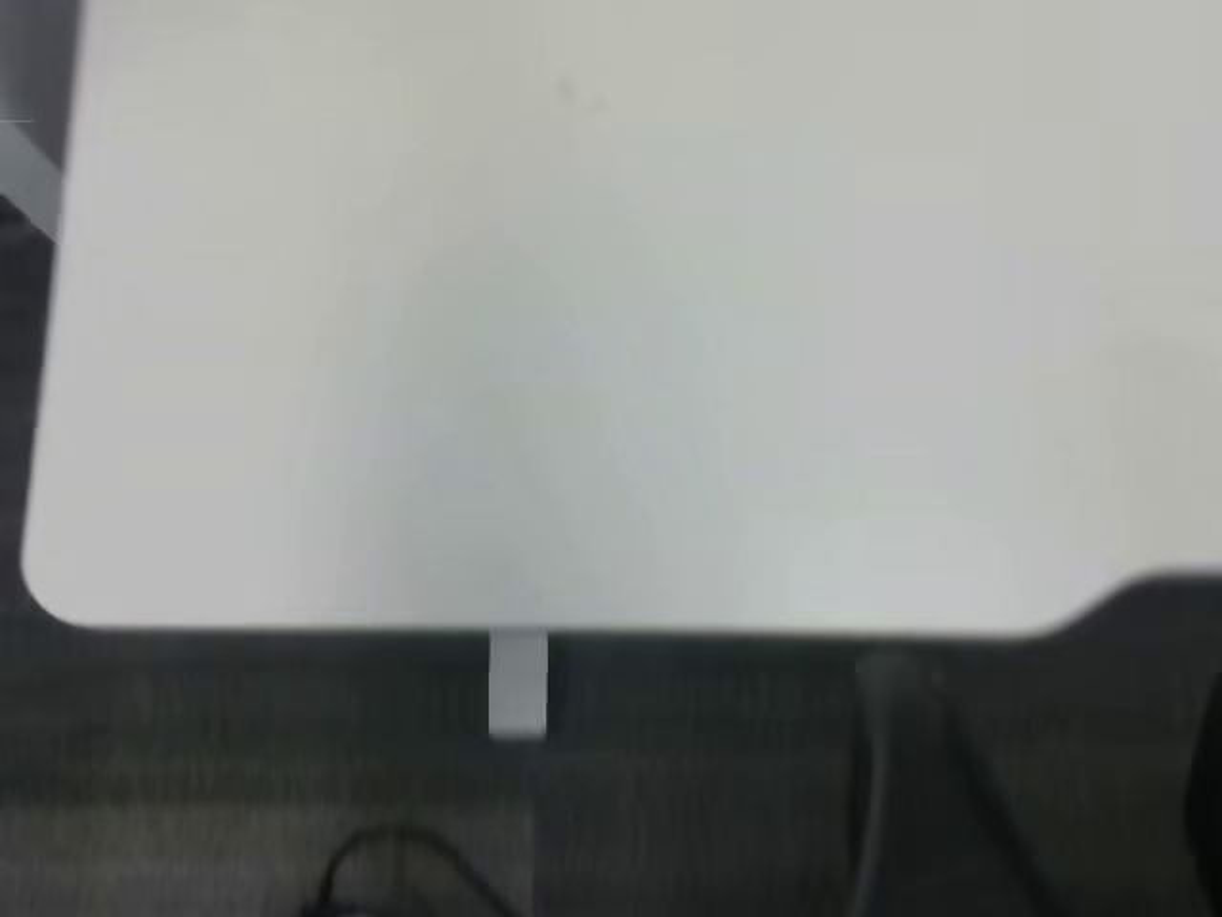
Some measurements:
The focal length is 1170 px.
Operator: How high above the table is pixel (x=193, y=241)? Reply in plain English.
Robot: It's 0.000 m up.
